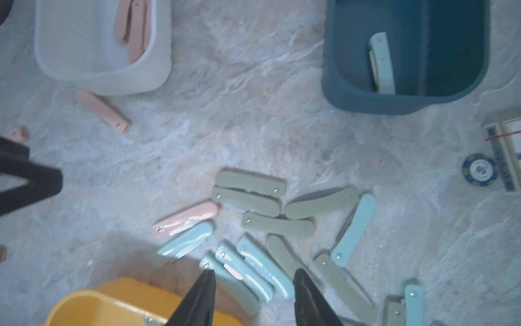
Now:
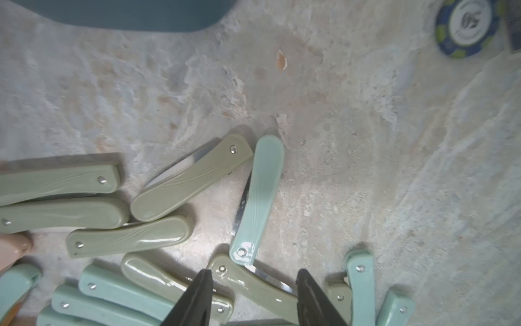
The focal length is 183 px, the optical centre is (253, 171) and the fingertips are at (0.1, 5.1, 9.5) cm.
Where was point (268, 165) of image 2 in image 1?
[365, 210]
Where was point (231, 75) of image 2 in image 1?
[354, 160]
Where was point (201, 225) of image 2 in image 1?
[316, 232]
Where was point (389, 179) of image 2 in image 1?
[435, 241]
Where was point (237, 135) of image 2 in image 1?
[352, 189]
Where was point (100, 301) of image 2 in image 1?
[243, 259]
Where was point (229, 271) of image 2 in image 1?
[327, 266]
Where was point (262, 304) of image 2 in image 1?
[342, 298]
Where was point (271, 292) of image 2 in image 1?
[350, 292]
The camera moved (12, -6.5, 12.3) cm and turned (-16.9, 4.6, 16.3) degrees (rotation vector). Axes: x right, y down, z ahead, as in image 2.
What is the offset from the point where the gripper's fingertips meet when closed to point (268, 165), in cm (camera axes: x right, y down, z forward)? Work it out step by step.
Match in image 1: (365, 210)
Lens distortion: small
With the camera's turn undone = (365, 210) rotated by (16.9, -4.6, -16.3) degrees = (345, 126)
Disparity in x = 345 − 268 = 77 px
Pixels from centre = 345 − 253 = 92 px
Depth = (focal length × move right − pixels from centre × move ahead) ÷ disparity = (183 × 12 − 92 × 12.3) ÷ 77 = (2196 − 1131.6) ÷ 77 = 1064.4 ÷ 77 = 13.8 cm
Right of the camera = (x − centre x) × depth ÷ focal length = (268 − 253) × 13.8 ÷ 183 = 1.1 cm
Down from the camera = (y − centre y) × depth ÷ focal length = (165 − 171) × 13.8 ÷ 183 = -0.5 cm
Offset = (right, down, depth) − fingertips = (1.1, -0.5, 13.8) − (0.1, 5.1, 9.5) = (1.0, -5.6, 4.3) cm
Is that point where the fingertips would close? no
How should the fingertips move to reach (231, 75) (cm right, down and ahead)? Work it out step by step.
Match in image 1: (354, 160)
Lens distortion: small
With the camera's turn undone = (354, 160) rotated by (16.9, -4.6, -16.3) degrees = (328, 77)
Disparity in x = 328 − 231 = 97 px
Pixels from centre = 328 − 253 = 75 px
Depth = (focal length × move right − pixels from centre × move ahead) ÷ disparity = (183 × 12 − 75 × 12.3) ÷ 97 = (2196 − 922.5) ÷ 97 = 1273.5 ÷ 97 = 13.1 cm
Right of the camera ≈ -1.5 cm
Down from the camera ≈ -6.5 cm
Offset = (right, down, depth) − fingertips = (-1.5, -6.5, 13.1) − (0.1, 5.1, 9.5) = (-1.6, -11.6, 3.6) cm
Is that point where the fingertips would close? no
